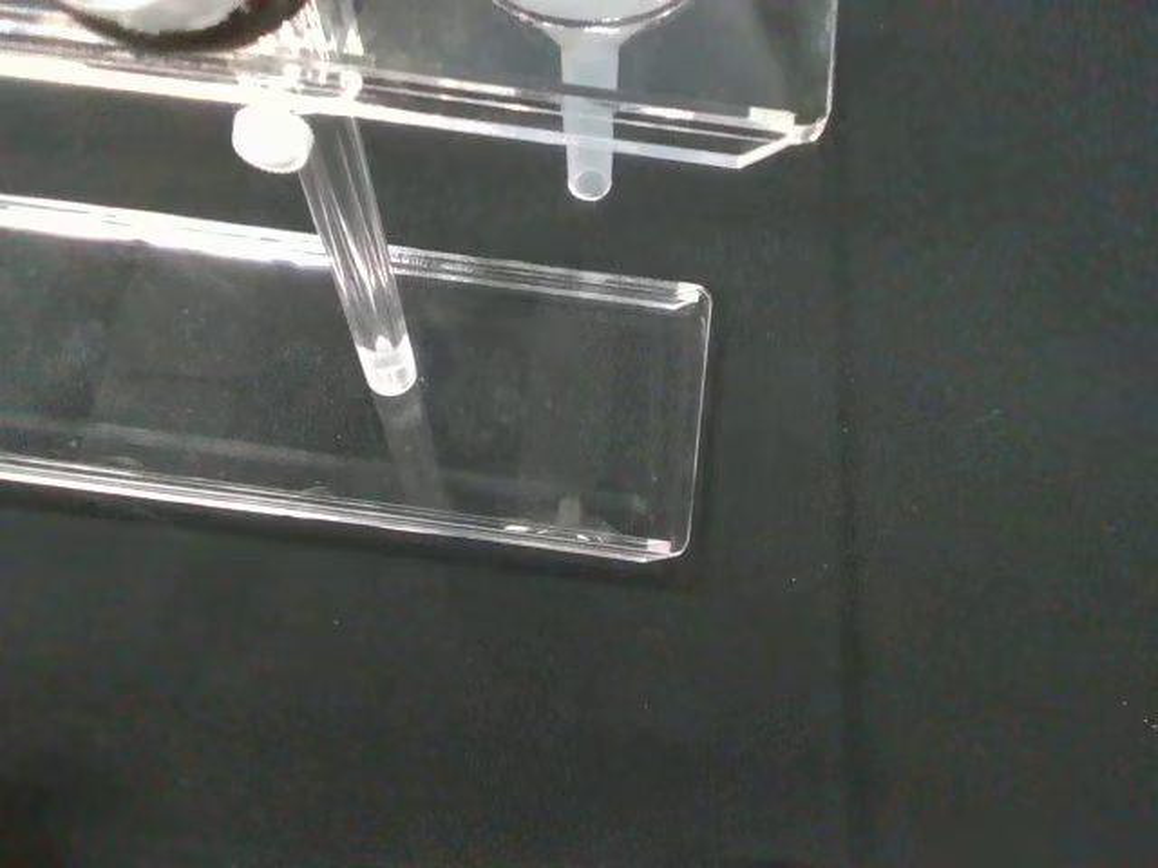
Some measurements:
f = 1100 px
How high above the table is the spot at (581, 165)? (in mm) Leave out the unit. 124
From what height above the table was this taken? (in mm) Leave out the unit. 323
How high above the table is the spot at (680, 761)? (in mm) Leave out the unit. 0
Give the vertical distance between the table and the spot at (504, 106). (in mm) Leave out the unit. 182
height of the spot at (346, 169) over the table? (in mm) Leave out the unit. 118
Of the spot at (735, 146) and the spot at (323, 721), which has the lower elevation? spot at (323, 721)
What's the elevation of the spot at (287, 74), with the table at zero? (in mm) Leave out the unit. 182
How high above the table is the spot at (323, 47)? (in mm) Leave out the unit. 184
